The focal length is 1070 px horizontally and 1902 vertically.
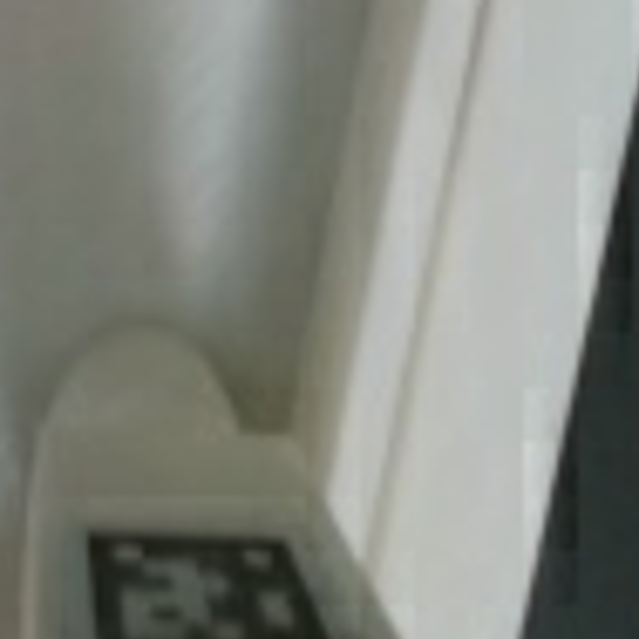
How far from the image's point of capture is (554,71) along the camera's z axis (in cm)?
13.4

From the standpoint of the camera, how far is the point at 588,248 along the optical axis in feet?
0.448

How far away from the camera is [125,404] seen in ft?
0.450

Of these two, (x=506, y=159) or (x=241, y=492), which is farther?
(x=506, y=159)

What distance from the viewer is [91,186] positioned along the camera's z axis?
0.484ft

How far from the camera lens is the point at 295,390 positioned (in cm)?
15.7

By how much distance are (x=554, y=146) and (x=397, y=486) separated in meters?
0.030

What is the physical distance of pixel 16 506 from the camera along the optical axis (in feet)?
0.489

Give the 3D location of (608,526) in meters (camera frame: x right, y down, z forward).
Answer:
(0.046, 0.019, 0.176)

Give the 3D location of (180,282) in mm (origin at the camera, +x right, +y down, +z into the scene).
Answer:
(-20, -3, 151)

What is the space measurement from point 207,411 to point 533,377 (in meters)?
0.042

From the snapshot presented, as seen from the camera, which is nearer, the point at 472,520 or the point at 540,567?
the point at 472,520

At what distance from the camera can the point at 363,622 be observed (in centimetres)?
9.2

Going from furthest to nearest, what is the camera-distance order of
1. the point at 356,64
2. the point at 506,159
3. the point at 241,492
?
the point at 356,64 > the point at 506,159 > the point at 241,492

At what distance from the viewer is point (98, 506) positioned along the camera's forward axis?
10.5cm

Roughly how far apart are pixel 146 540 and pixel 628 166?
0.098m

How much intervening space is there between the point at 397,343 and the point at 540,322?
1.8cm

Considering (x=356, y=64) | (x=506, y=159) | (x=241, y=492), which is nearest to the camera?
(x=241, y=492)

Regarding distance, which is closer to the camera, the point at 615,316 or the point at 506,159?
the point at 506,159

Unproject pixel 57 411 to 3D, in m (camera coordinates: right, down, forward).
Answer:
(-0.036, 0.007, 0.144)

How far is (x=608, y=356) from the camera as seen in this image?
0.173 metres

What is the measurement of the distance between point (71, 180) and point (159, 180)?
1.2 centimetres

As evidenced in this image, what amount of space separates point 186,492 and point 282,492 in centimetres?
1.0
